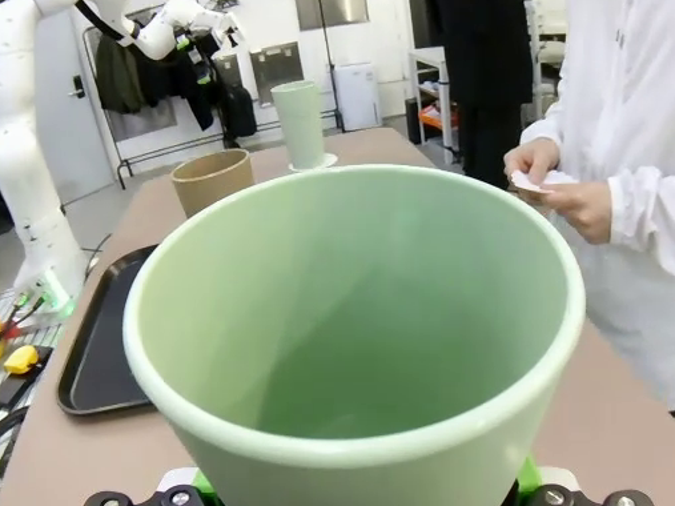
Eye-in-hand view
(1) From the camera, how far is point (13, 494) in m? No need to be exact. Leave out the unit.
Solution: 0.3
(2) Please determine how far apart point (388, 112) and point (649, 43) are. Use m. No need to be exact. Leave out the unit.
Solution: 4.1
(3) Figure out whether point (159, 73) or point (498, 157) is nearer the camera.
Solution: point (498, 157)
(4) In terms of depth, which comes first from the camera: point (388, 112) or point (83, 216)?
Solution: point (83, 216)
